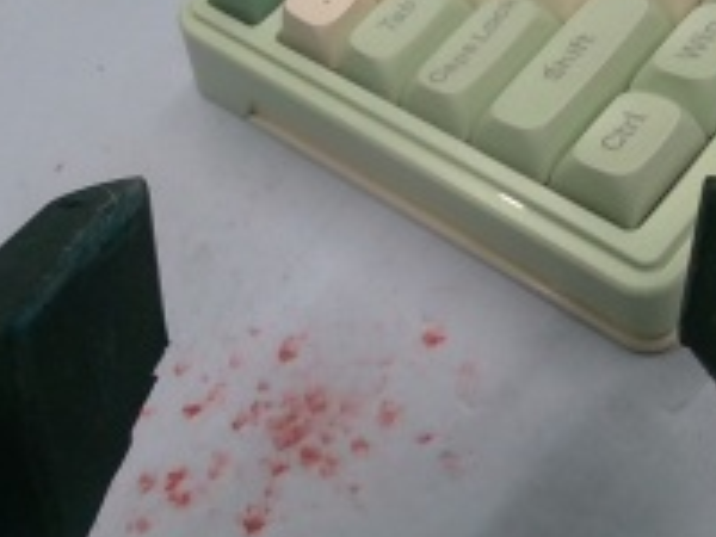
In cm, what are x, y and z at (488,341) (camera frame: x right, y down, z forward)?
(2.6, 1.5, 15.3)

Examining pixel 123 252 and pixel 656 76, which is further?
pixel 656 76

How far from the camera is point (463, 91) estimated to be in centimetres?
14.8

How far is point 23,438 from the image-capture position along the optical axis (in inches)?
2.96

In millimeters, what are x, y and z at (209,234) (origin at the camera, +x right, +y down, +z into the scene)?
(-37, -8, 195)

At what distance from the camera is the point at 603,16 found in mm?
146

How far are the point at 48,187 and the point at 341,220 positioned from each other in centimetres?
9.7

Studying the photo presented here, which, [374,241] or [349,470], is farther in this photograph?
[374,241]

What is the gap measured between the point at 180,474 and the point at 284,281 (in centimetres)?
4.8

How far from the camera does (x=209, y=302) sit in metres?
0.183

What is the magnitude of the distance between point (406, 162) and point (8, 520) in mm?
100

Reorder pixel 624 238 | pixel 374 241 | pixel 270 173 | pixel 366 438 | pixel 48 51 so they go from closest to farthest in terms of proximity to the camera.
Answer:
pixel 624 238
pixel 366 438
pixel 374 241
pixel 270 173
pixel 48 51

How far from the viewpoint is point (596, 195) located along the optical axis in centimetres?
13.2

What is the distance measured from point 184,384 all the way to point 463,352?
0.207 feet

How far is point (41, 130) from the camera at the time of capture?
24.4 centimetres

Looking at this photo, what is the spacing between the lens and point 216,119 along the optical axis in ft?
0.713

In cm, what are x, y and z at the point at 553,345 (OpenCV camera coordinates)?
(3.7, 1.5, 14.8)

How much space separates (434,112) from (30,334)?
0.321ft

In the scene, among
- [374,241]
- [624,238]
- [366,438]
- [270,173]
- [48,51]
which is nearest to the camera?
[624,238]

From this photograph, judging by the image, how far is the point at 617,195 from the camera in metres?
0.129

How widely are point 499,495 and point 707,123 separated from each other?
0.246 ft

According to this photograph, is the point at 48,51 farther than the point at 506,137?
Yes

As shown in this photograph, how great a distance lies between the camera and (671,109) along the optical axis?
130 millimetres
